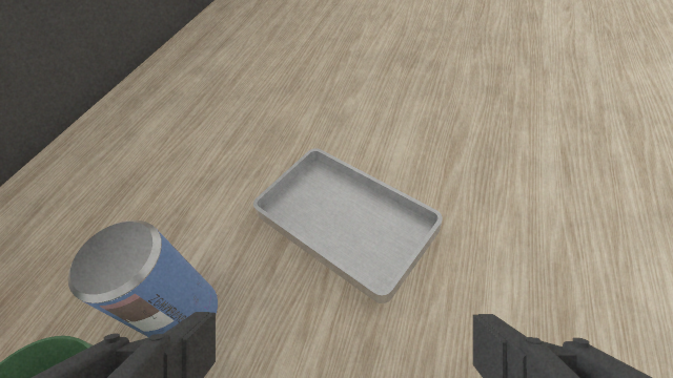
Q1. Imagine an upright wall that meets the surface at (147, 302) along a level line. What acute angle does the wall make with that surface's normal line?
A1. 90 deg

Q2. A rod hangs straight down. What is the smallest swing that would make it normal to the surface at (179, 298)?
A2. 90 deg

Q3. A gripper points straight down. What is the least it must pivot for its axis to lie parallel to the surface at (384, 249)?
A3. 90 deg

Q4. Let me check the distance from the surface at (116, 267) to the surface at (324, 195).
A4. 22.5 centimetres

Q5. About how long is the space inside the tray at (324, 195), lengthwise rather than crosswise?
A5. 17.7 centimetres

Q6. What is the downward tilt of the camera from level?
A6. 51 deg

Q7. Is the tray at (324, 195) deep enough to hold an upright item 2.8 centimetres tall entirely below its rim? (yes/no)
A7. No

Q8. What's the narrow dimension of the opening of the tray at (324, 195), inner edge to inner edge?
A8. 10.4 centimetres

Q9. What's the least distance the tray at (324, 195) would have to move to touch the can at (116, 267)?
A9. 8.8 centimetres

